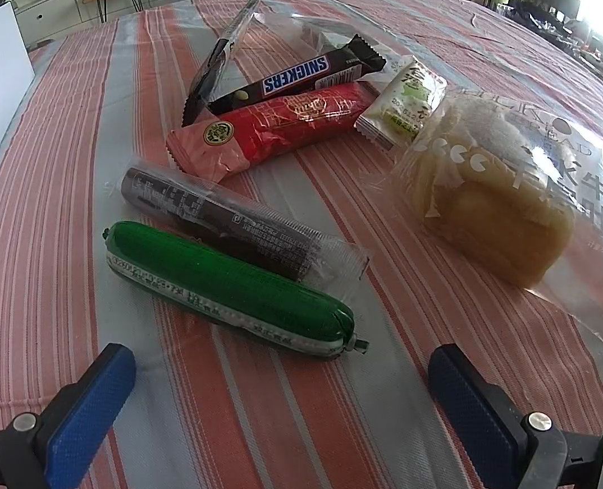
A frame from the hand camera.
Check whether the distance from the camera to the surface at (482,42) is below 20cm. No
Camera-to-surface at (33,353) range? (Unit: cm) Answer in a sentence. The surface at (33,353) lies at roughly 9.9cm from the camera.
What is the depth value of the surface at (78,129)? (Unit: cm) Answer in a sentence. The surface at (78,129) is at a depth of 18.3cm.
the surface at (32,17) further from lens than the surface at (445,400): Yes
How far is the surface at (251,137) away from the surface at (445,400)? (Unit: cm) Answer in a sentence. The segment joining the surface at (251,137) and the surface at (445,400) has a length of 12.3cm.
